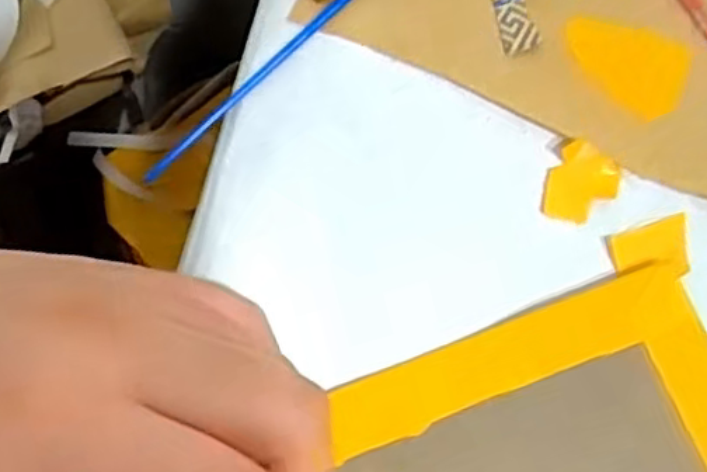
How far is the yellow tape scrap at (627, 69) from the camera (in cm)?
29.5
